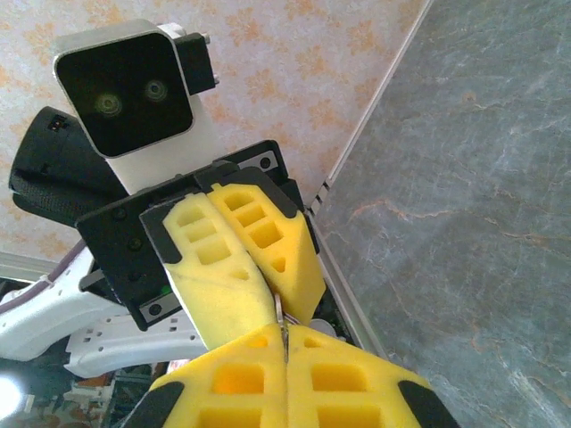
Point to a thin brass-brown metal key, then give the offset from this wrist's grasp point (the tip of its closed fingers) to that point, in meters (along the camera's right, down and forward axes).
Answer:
[280, 312], offset (-0.003, -0.007, 0.004)

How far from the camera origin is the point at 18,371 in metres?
0.365

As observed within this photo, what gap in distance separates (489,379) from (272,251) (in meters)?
0.264

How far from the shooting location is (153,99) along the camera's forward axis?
13.9cm

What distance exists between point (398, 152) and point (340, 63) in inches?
9.08

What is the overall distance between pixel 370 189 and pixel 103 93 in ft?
1.350

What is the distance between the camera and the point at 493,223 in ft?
1.027

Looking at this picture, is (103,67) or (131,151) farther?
(131,151)

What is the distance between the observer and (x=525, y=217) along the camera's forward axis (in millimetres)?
289

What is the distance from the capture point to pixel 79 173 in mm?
198

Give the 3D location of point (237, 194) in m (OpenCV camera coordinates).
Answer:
(-0.020, -0.006, 0.137)

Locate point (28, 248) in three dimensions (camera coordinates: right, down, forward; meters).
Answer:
(-0.480, 0.068, 0.635)

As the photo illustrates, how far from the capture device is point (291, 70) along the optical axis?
1.933 feet

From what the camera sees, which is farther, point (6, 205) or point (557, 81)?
point (6, 205)

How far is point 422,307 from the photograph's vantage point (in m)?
0.357

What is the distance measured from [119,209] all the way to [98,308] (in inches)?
7.90

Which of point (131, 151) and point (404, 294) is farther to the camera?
point (404, 294)

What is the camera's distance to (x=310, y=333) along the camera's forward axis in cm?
8.4
